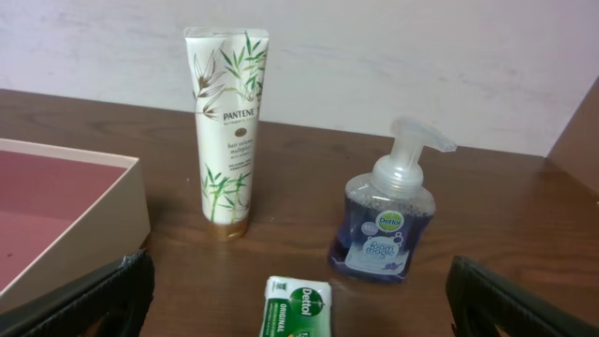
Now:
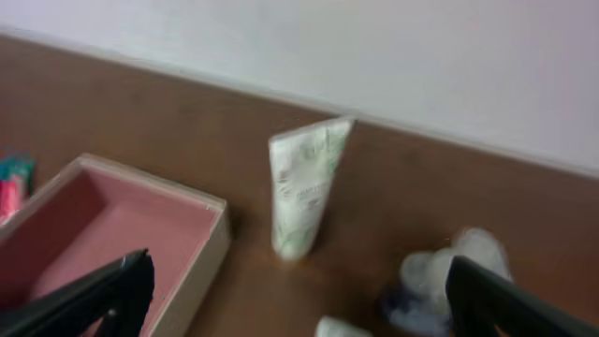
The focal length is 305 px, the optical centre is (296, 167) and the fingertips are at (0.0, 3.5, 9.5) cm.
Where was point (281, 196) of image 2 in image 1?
[204, 117]
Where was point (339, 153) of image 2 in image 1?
[261, 69]
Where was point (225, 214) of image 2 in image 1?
[139, 171]
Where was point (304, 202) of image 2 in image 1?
[231, 129]
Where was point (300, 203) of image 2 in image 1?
[227, 130]
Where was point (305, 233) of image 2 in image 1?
[238, 183]
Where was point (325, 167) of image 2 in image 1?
[249, 86]
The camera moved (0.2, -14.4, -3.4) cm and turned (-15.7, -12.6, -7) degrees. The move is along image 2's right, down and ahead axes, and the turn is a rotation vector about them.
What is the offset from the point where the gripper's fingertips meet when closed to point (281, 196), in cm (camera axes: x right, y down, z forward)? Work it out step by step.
Same point in image 1: (204, 117)
Lens distortion: small
With the camera's turn undone = (204, 117) rotated by (15.7, 12.6, 7) degrees = (281, 21)
Parallax in y = 21 - 196 = -175 px
Pixels from centre = 21 - 167 = -146 px
Depth = (focal length * move down - pixels from centre * move ahead) / parallax = (305 * (-14.4) - (-146) * (-3.4)) / (-175) = (-4392 - 496.4) / (-175) = -4888.4 / (-175) = 27.9 cm
Right of the camera = (x - centre x) * depth / focal length = (281 - 296) * 27.9 / 305 = -1.4 cm
Down from the camera = (y - centre y) * depth / focal length = (196 - 167) * 27.9 / 305 = 2.7 cm
From the fingertips = (right, down, depth) - fingertips = (-1.4, 2.7, 27.9) - (0.0, 3.5, 9.5) = (-1.4, -0.8, 18.4) cm
Would the fingertips close on that exact spot? no
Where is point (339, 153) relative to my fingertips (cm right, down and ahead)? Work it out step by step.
Same point in image 1: (261, 69)
Lens distortion: small
With the camera's turn undone = (261, 69) rotated by (15.7, 12.6, 7) degrees = (348, -36)
Parallax in y = -36 - 153 = -189 px
Pixels from centre = -36 - 167 = -203 px
Depth = (focal length * move down - pixels from centre * move ahead) / parallax = (305 * (-14.4) - (-203) * (-3.4)) / (-189) = (-4392 - 690.2) / (-189) = -5082.2 / (-189) = 26.9 cm
Right of the camera = (x - centre x) * depth / focal length = (339 - 296) * 26.9 / 305 = 3.8 cm
Down from the camera = (y - centre y) * depth / focal length = (153 - 167) * 26.9 / 305 = -1.2 cm
From the fingertips = (right, down, depth) - fingertips = (3.8, -1.2, 26.9) - (0.0, 3.5, 9.5) = (3.8, -4.7, 17.4) cm
Would the fingertips close on that exact spot? no
